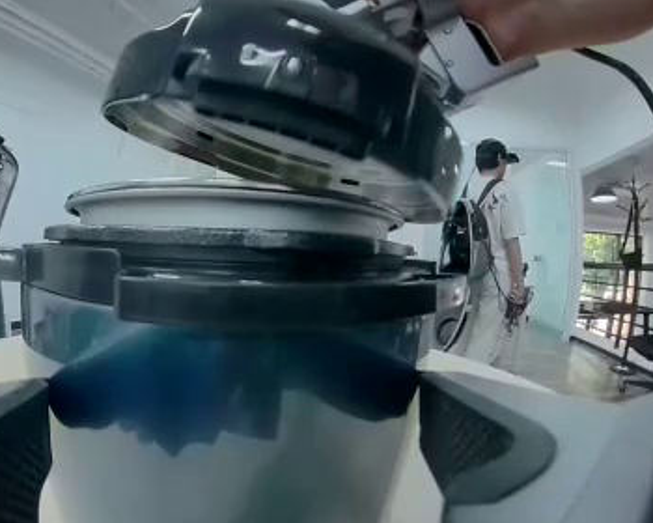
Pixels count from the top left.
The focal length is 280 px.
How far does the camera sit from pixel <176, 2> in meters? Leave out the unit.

2.21

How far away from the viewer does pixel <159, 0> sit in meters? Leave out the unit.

2.10

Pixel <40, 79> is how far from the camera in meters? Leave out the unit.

1.52

